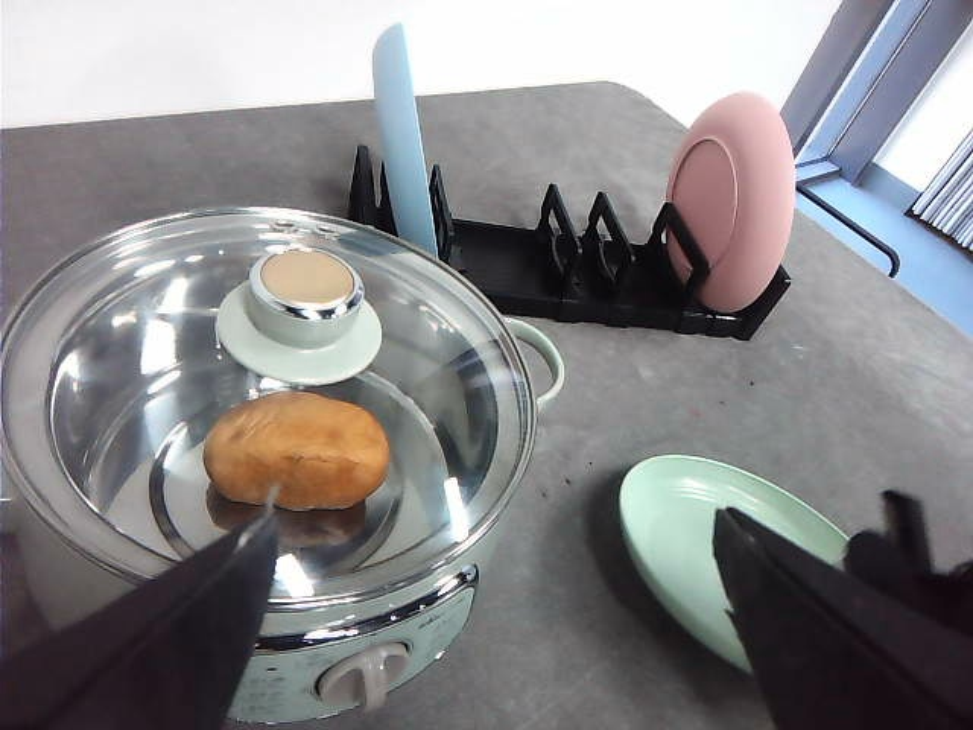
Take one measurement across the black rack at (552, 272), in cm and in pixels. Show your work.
Real size ≈ 10.8 cm
Edges: (595, 322), (613, 210)
Size in the image = √((613 − 595)² + (322 − 210)²) = 113 px
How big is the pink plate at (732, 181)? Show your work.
Real size ≈ 17.0 cm
Edges: (708, 108), (766, 286)
Size in the image = √((766 − 708)² + (286 − 108)²) = 187 px
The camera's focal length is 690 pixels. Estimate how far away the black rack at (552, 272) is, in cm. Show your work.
Distance = focal length × real size / size in the image = 690 × 10.8 / 113 = 65.9 cm
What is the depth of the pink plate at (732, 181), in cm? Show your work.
Distance = focal length × real size / size in the image = 690 × 17.0 / 187 = 62.7 cm
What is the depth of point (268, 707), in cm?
28.9
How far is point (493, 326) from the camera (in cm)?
40.8
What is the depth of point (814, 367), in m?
0.713
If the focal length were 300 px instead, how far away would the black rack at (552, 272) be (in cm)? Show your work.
Distance = focal length × real size / size in the image = 300 × 10.8 / 113 = 28.7 cm
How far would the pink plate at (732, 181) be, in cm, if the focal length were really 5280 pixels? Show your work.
Distance = focal length × real size / size in the image = 5280 × 17.0 / 187 = 480.0 cm
